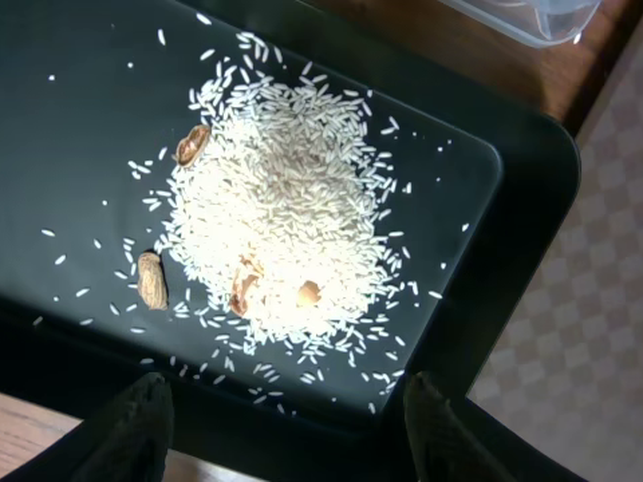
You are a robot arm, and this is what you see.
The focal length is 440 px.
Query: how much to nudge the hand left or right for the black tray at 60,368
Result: left by 103 mm
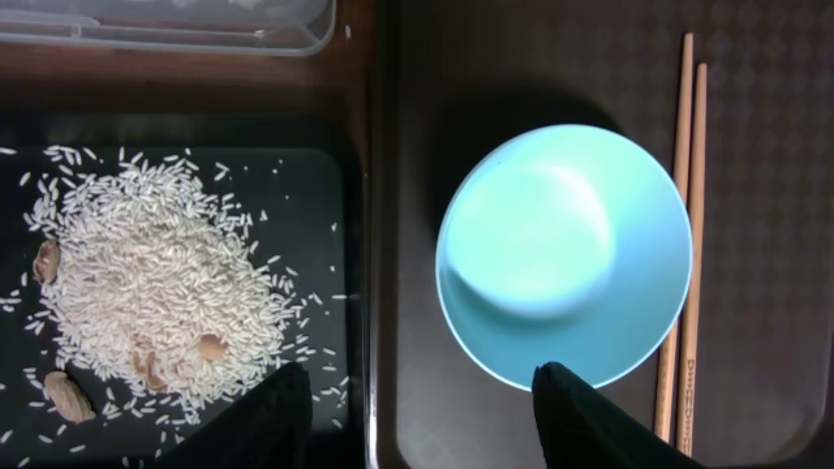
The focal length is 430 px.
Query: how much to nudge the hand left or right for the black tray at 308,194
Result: left by 56 mm
